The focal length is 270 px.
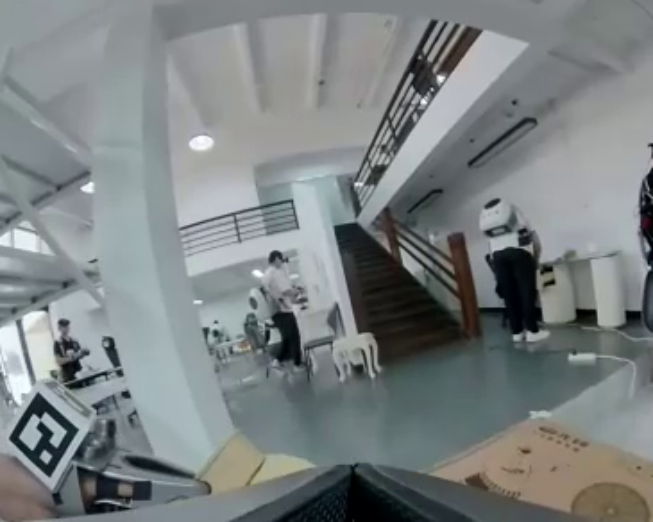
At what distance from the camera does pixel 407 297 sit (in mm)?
3750

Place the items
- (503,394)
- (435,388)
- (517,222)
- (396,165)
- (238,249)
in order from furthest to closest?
(238,249)
(396,165)
(517,222)
(435,388)
(503,394)

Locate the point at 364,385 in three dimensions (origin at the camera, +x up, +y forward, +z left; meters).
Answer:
(-1.121, 2.257, -0.329)

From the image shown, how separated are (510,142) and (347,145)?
4640mm

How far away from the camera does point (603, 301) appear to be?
1844 millimetres

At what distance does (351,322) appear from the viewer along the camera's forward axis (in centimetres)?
281.3

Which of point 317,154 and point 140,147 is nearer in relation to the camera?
point 140,147

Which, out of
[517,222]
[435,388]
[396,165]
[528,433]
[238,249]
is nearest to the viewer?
[528,433]

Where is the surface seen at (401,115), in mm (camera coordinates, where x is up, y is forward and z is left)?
(2319, 4075, -1098)

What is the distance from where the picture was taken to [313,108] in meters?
7.03

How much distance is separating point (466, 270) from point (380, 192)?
2.45 m

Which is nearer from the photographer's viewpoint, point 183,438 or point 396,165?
point 183,438

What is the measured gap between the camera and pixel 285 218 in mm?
6755

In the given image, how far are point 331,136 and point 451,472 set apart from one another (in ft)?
24.22

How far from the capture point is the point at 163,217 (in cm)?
96.0

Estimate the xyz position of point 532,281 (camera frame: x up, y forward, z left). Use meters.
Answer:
(-0.109, 2.213, -1.989)

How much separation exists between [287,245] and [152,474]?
583.6cm

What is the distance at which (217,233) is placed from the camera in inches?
248.15

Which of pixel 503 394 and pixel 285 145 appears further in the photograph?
pixel 285 145

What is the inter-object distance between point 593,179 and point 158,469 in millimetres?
3836

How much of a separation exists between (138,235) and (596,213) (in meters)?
3.81

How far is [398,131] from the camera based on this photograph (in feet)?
14.88

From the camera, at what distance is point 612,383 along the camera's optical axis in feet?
3.31
